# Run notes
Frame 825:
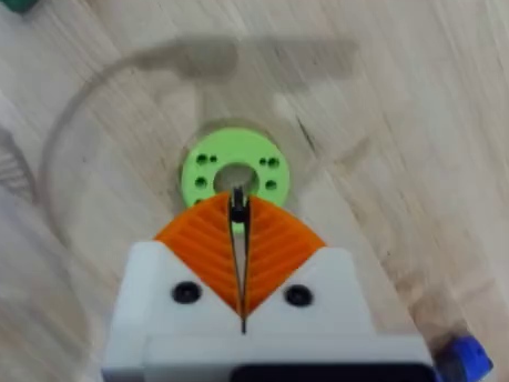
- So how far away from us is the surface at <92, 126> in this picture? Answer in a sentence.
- Seen from the camera, the surface at <92, 126> lies at a depth of 31.4 centimetres.
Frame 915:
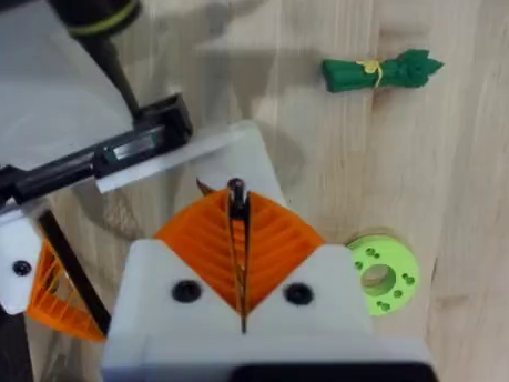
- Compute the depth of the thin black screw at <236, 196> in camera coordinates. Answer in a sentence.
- From the lens, the thin black screw at <236, 196> is about 18.6 centimetres away.
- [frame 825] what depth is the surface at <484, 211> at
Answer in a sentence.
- From the lens, the surface at <484, 211> is about 40.1 centimetres away.
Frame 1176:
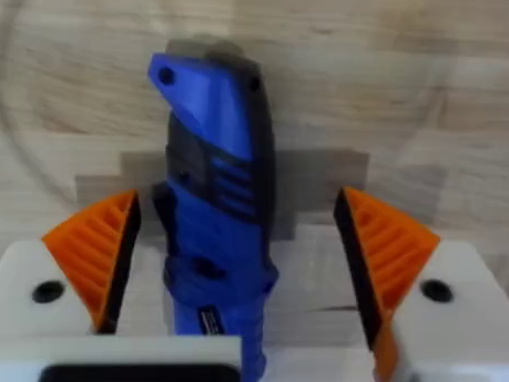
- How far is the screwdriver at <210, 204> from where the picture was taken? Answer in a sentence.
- The screwdriver at <210, 204> is at a depth of 17.0 centimetres.
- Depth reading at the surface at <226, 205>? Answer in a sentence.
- From the viewpoint of this photo, the surface at <226, 205> is 17.0 centimetres away.
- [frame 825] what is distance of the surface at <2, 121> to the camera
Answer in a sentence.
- In camera coordinates, the surface at <2, 121> has a depth of 30.2 centimetres.
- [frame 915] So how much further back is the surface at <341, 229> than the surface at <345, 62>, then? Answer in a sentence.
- Relative to the camera, the surface at <341, 229> is deeper than the surface at <345, 62> by 6.4 centimetres.
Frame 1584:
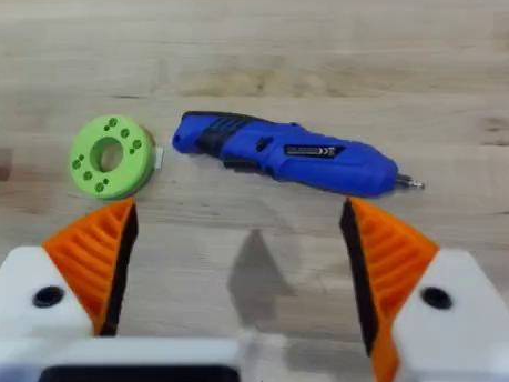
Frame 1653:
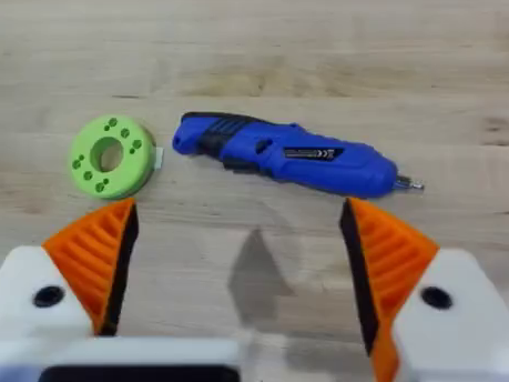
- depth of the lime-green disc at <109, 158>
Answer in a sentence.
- Seen from the camera, the lime-green disc at <109, 158> lies at a depth of 42.3 centimetres.
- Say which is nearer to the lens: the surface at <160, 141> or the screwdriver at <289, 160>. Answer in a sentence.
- Comparing the surface at <160, 141> with the screwdriver at <289, 160>, the nearer to the camera is the screwdriver at <289, 160>.
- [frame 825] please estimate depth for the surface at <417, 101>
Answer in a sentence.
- The z-distance from the camera to the surface at <417, 101> is 35.4 centimetres.
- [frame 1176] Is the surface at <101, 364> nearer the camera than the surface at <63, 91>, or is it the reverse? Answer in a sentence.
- Between the surface at <101, 364> and the surface at <63, 91>, the one that comes first in depth is the surface at <101, 364>.
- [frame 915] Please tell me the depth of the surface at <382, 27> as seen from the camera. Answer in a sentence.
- From the look of it, the surface at <382, 27> is 37.7 centimetres from the camera.
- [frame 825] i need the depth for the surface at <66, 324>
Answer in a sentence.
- The depth of the surface at <66, 324> is 36.6 centimetres.
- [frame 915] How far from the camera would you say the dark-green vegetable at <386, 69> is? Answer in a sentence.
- The range from the camera to the dark-green vegetable at <386, 69> is 37.0 centimetres.
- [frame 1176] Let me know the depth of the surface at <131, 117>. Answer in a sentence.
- The distance from the camera to the surface at <131, 117> is 18.7 centimetres.
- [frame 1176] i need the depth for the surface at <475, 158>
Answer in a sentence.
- Relative to the camera, the surface at <475, 158> sits at a depth of 21.6 centimetres.
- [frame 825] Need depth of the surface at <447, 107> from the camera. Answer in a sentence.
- From the lens, the surface at <447, 107> is about 36.0 centimetres away.
